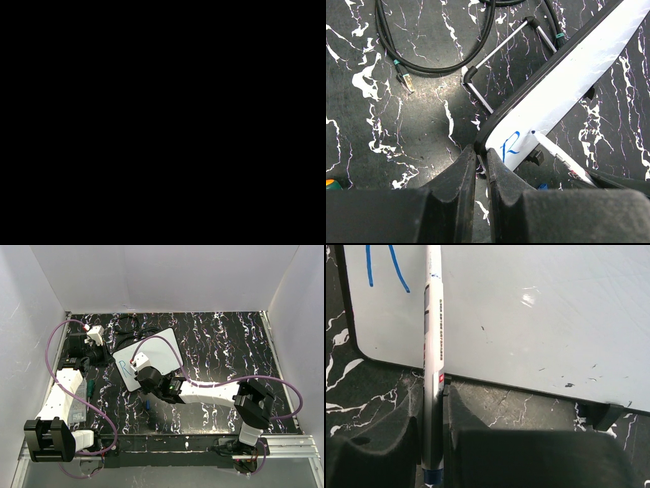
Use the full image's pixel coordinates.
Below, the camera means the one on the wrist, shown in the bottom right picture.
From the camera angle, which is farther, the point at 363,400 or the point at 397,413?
the point at 363,400

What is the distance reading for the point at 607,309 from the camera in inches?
6.97

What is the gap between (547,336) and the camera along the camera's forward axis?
195 millimetres

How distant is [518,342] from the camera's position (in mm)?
199

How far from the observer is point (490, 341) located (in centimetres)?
19.9

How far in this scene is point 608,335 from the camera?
0.193 meters

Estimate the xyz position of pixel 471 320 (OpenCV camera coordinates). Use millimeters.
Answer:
(-12, -32, 184)

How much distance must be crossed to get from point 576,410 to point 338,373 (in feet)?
0.753

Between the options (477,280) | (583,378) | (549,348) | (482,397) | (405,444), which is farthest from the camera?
(482,397)

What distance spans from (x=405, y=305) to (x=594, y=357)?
14.1cm

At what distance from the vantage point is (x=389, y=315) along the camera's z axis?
18.2 cm

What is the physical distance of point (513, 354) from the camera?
8.23 inches

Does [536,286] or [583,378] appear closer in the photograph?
[536,286]

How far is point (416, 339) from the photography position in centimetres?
19.9

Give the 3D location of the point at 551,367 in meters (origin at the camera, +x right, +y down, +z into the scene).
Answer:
(0.049, 0.001, 0.219)

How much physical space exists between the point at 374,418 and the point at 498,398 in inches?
4.60

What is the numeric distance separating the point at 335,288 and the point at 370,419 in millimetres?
129
